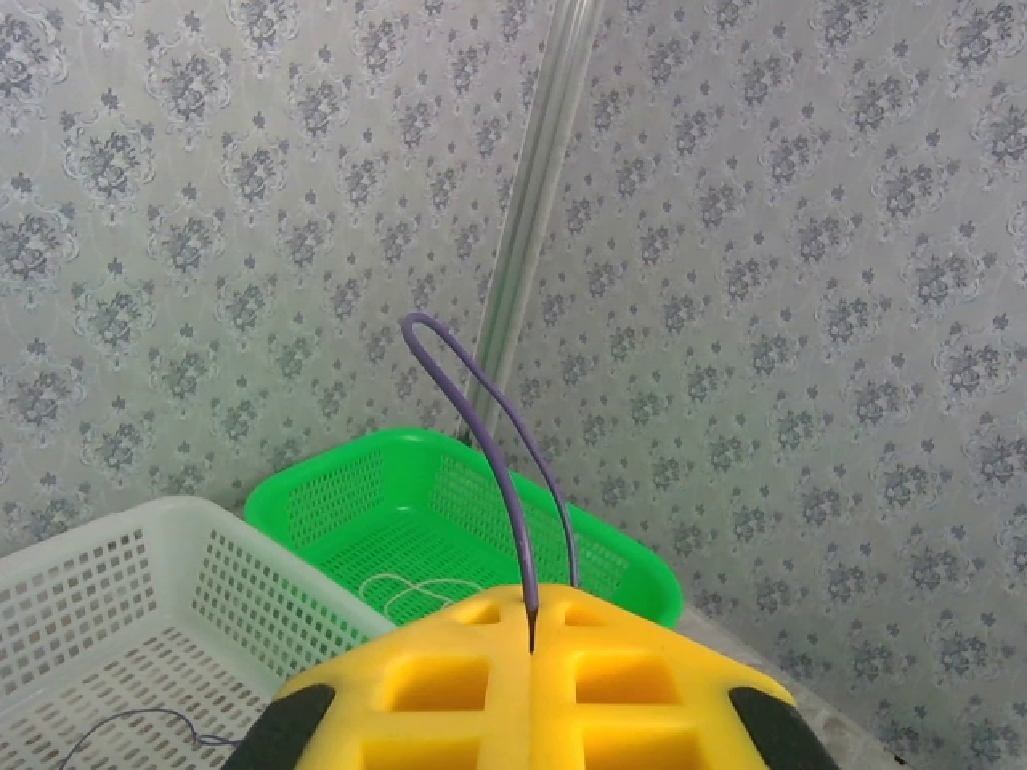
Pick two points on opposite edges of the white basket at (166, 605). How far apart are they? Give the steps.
Physical size ≈ 18.2 cm
Edge pixels: (163, 500), (203, 730)
Apparent size = √((203 - 163)² + (730 - 500)²) = 233 px
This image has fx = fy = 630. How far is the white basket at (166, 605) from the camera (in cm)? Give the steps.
Distance from the camera = focal length · physical size / apparent size = 630 · 18.2 / 233 = 49.2 cm
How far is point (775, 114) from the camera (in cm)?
63.8
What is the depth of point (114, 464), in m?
0.591
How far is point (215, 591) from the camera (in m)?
0.529
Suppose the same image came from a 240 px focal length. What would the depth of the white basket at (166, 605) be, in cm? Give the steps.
Distance from the camera = focal length · physical size / apparent size = 240 · 18.2 / 233 = 18.7 cm
